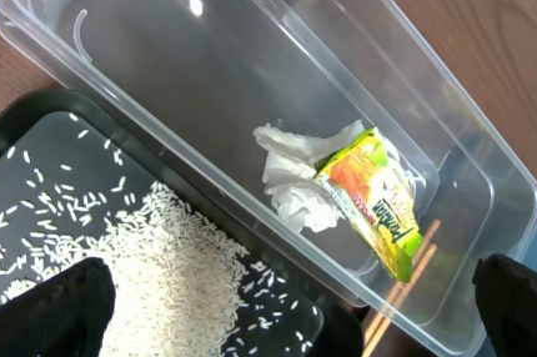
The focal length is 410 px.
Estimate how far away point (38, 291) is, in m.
0.074
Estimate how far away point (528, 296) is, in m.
0.076
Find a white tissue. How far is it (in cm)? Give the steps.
Position in the image: (306, 210)
Edge pixels: (309, 136), (314, 231)
Size in pixels = √((314 - 309)² + (231 - 136)²) = 95 px
Actual size ≈ 6.5 cm
Distance = focal length · actual size / size in pixels = 410 · 6.5 / 95 = 28.1 cm
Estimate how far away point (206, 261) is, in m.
0.275
